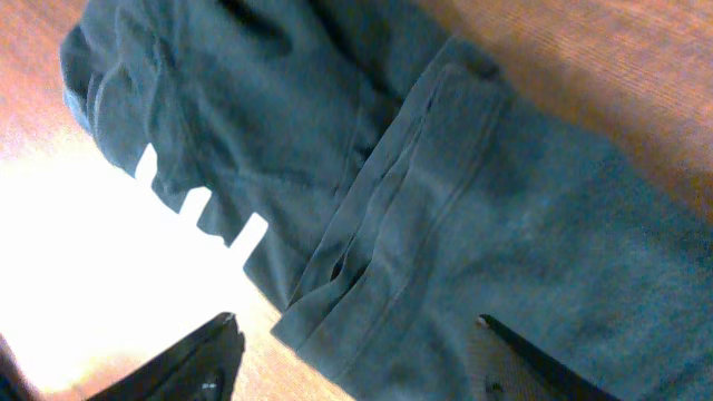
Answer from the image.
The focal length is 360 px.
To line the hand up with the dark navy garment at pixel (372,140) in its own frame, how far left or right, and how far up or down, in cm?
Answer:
0.9 cm right, then 2.3 cm up
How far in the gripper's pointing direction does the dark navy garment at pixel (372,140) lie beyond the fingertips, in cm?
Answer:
about 10.3 cm
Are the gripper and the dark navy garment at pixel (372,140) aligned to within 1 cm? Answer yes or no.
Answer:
no
